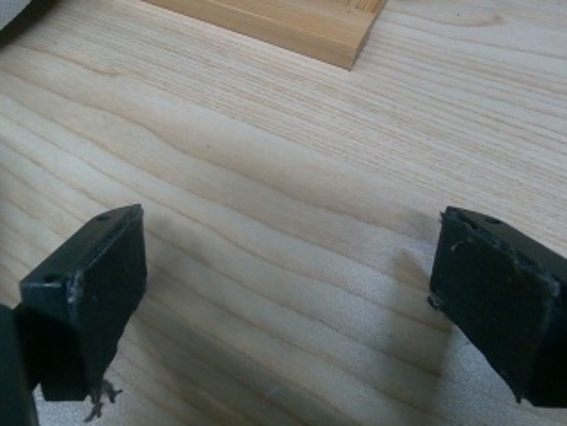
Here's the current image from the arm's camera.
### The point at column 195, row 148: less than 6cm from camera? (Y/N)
N

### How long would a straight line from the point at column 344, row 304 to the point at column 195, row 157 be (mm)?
~64mm

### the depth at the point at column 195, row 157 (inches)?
Close to 4.8in.

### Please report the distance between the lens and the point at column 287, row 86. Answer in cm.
13.9cm or so.

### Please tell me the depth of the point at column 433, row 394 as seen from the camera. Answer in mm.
Its depth is about 95mm.

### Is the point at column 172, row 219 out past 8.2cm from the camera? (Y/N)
Y

